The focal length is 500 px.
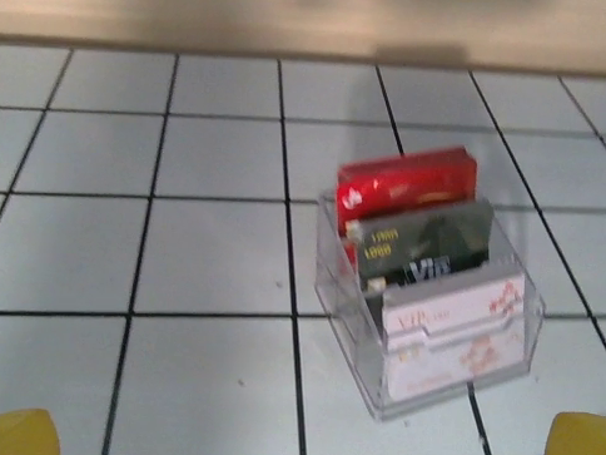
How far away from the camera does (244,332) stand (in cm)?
29.3

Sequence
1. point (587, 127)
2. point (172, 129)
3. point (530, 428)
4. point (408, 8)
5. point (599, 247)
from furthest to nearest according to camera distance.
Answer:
point (408, 8) → point (587, 127) → point (172, 129) → point (599, 247) → point (530, 428)

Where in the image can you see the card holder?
(453,351)

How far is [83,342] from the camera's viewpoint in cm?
27.7

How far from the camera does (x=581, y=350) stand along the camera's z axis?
0.309 m

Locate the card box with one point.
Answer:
(428,297)

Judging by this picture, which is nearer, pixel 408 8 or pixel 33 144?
pixel 33 144

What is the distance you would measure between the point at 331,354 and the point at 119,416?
12.1 centimetres

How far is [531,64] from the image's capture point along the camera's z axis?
56.7 cm

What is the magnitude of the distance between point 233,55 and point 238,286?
29.9 cm

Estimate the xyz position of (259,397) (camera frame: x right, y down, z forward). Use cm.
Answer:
(-2.4, 9.3, 26.6)

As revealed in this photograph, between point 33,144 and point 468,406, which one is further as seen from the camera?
point 33,144

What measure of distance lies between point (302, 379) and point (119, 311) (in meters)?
0.117

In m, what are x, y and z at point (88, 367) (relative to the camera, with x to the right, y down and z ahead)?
(-0.119, 0.078, 0.267)

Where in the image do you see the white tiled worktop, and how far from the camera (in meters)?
(58, 253), 0.317 meters

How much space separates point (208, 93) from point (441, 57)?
0.869 ft

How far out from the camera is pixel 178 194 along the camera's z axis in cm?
36.5

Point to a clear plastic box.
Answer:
(362, 351)

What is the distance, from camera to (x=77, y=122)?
0.408 meters

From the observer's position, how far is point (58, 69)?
45.6 centimetres

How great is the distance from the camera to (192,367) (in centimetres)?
27.4
